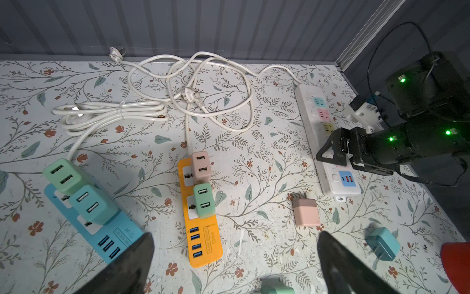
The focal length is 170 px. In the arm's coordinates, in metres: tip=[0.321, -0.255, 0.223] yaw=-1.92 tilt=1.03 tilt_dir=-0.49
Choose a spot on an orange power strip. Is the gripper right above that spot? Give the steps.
Orange power strip: at (203, 235)
Spot straight below the gripper: (206, 250)
Offset right in the image ≈ -0.007 m
Offset up in the image ≈ 0.019 m
Image right, in the arm's axes = (cos(yaw), sin(yaw)) = (cos(-1.92), sin(-1.92)) = (-0.342, -0.940)
Image up, in the arm's axes = (-sin(yaw), cos(yaw)) = (0.940, -0.342)
Move = offset right × image right + offset up × image up = -0.007 × (-0.342, -0.940) + 0.019 × (0.940, -0.342) = (0.020, 0.000) m
New position = tip + move = (0.321, -0.255) + (0.020, 0.000) = (0.341, -0.255) m
Distance to move = √(0.020² + 0.000²) = 0.02000 m
Lined up (within 0.02 m)? 0.02000 ≥ 0.02, so no
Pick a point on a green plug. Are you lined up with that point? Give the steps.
Green plug: at (203, 189)
Spot straight below the gripper: (206, 250)
Offset right in the image ≈ -0.015 m
Offset up in the image ≈ 0.069 m
Image right, in the arm's axes = (cos(yaw), sin(yaw)) = (cos(-1.92), sin(-1.92)) = (-0.342, -0.940)
Image up, in the arm's axes = (-sin(yaw), cos(yaw)) = (0.940, -0.342)
Move = offset right × image right + offset up × image up = -0.015 × (-0.342, -0.940) + 0.069 × (0.940, -0.342) = (0.070, -0.009) m
New position = tip + move = (0.321, -0.255) + (0.070, -0.009) = (0.391, -0.264) m
Distance to move = √(0.070² + (-0.009)²) = 0.071 m
Lined up (within 0.02 m)? 0.071 ≥ 0.02, so no
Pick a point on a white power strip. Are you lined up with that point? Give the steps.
White power strip: at (338, 183)
Spot straight below the gripper: (206, 250)
Offset right in the image ≈ 0.271 m
Offset up in the image ≈ 0.116 m
Image right, in the arm's axes = (cos(yaw), sin(yaw)) = (cos(-1.92), sin(-1.92)) = (-0.342, -0.940)
Image up, in the arm's axes = (-sin(yaw), cos(yaw)) = (0.940, -0.342)
Move = offset right × image right + offset up × image up = 0.271 × (-0.342, -0.940) + 0.116 × (0.940, -0.342) = (0.016, -0.294) m
New position = tip + move = (0.321, -0.255) + (0.016, -0.294) = (0.337, -0.549) m
Distance to move = √(0.016² + (-0.294)²) = 0.294 m
Lined up (within 0.02 m)? 0.294 ≥ 0.02, so no
